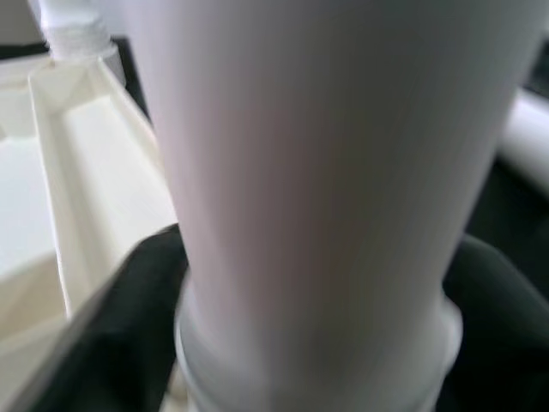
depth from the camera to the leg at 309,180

around 44mm

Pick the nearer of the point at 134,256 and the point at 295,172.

the point at 295,172

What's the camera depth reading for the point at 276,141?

around 43mm

